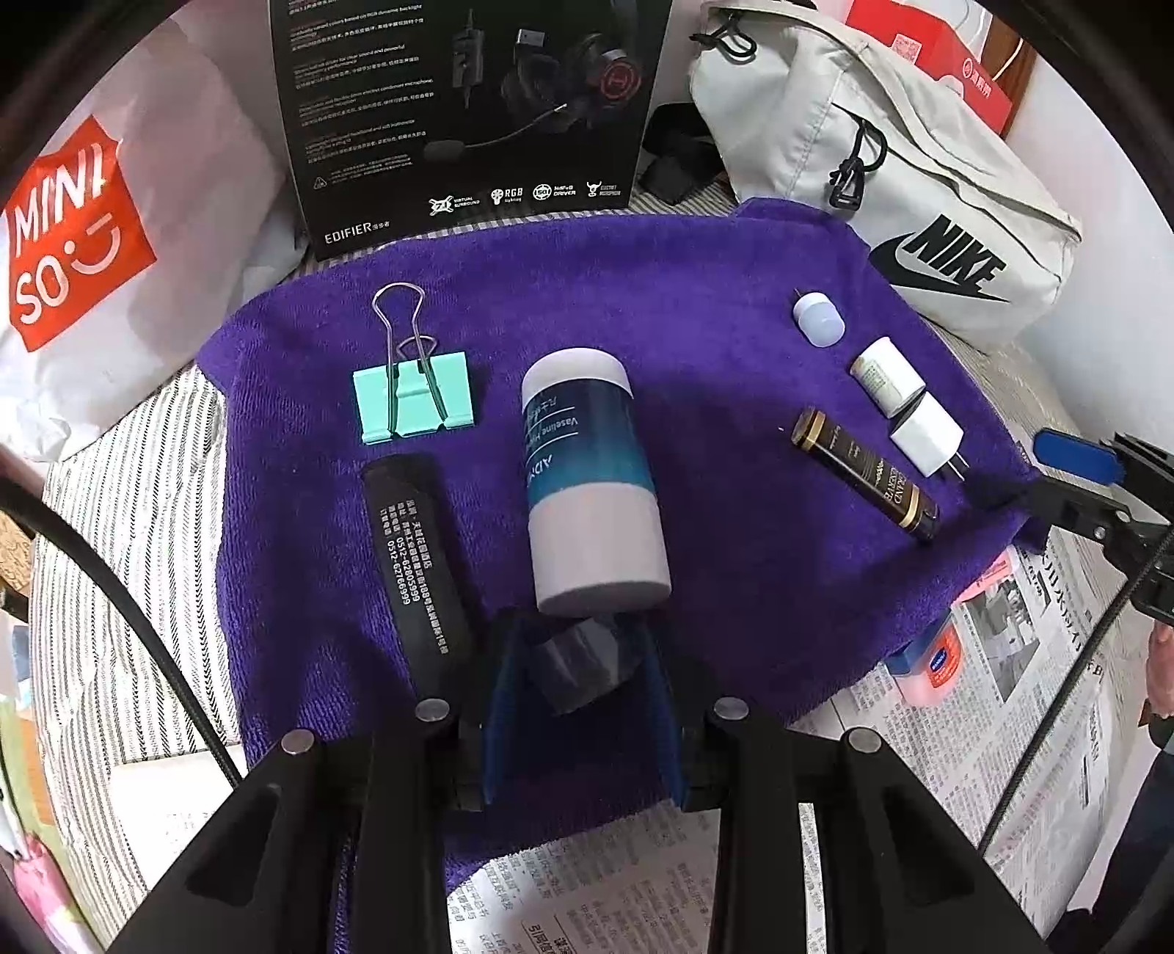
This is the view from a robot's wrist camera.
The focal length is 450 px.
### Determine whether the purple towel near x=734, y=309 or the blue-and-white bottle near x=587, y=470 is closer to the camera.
The blue-and-white bottle

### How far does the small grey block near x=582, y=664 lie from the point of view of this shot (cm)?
Approx. 10.2 centimetres

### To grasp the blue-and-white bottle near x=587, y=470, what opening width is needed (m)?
Approx. 0.033 metres

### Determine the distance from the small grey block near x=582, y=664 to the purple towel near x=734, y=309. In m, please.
Approx. 0.190 metres

